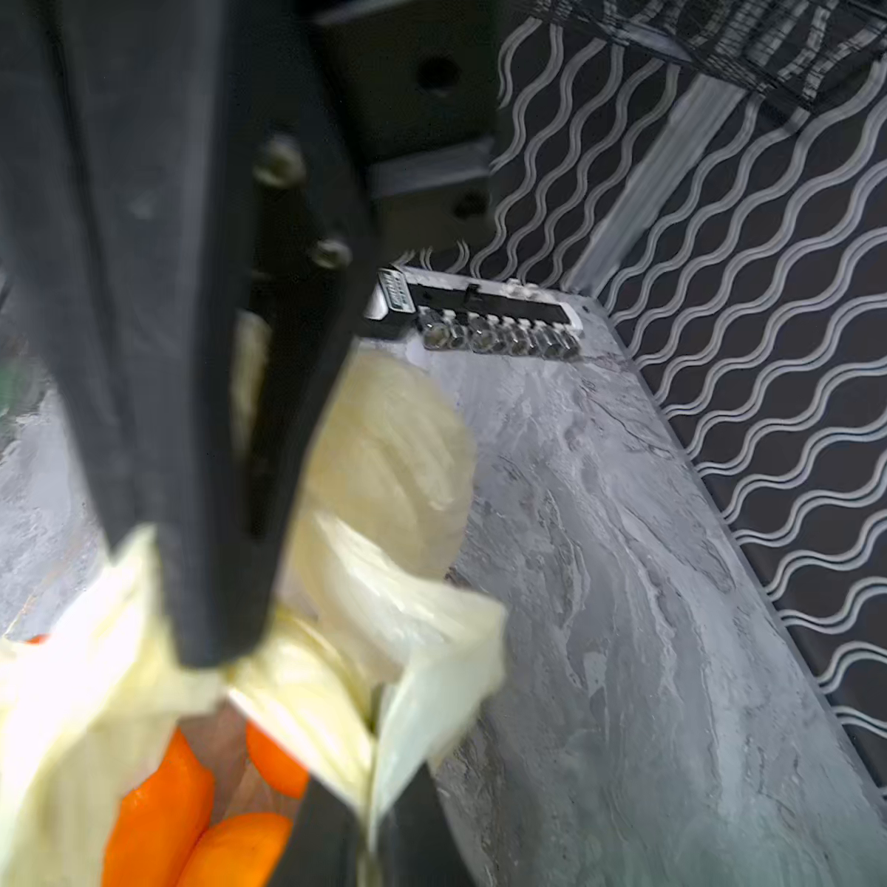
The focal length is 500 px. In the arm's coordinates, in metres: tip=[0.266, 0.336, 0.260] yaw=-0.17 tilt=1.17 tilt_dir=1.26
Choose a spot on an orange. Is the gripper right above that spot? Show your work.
Orange: at (239, 851)
Where the gripper would land: (375, 717)
Error right in the picture ≈ -0.001 m
Error up in the picture ≈ -0.016 m
Picture right, in the arm's axes = (cos(yaw), sin(yaw)) = (cos(-0.17), sin(-0.17)) = (0.986, -0.169)
Picture up, in the arm's axes = (-sin(yaw), cos(yaw)) = (0.169, 0.986)
Move = error right × picture right + error up × picture up = -0.001 × (0.986, -0.169) + (-0.016) × (0.169, 0.986) = (-0.004, -0.016) m
Goal = tip + move = (0.266, 0.336) + (-0.004, -0.016) = (0.262, 0.320) m
Length of the move = √((-0.004)² + (-0.016)²) = 0.016 m
Lined up (within 0.02 m)? 0.016 < 0.02, so yes
